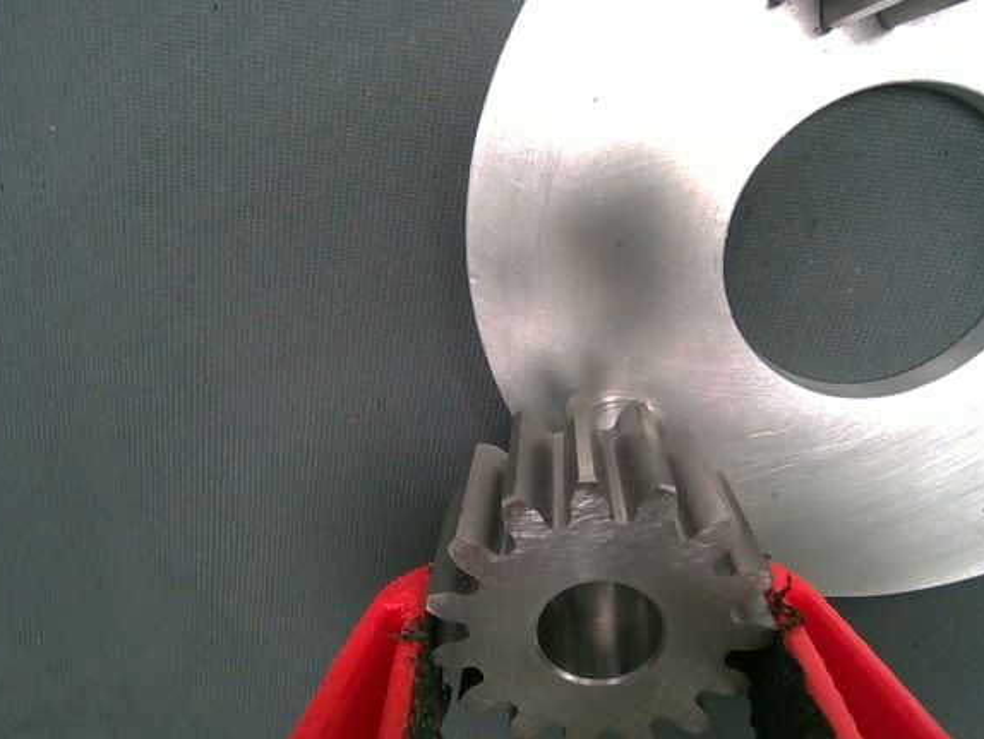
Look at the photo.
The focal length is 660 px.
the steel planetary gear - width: 1.5 inches.
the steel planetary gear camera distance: 3.4 inches.
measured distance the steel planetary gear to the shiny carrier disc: 2.3 inches.
